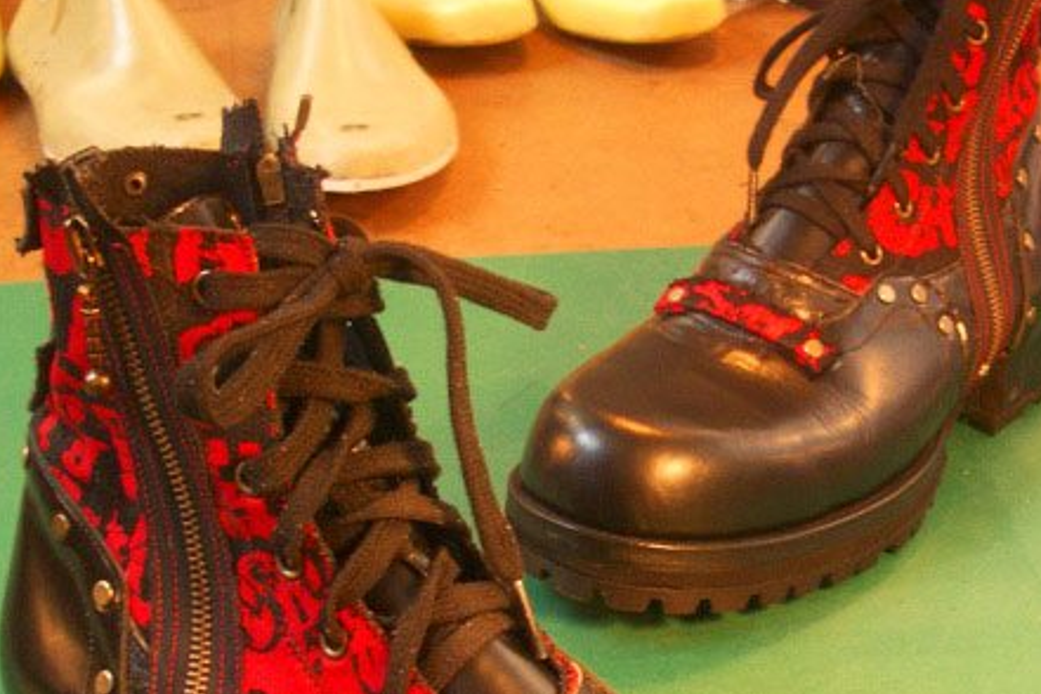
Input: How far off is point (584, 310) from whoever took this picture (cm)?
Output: 131
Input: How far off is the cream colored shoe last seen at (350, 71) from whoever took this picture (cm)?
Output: 139
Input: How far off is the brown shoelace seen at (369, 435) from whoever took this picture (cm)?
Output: 91
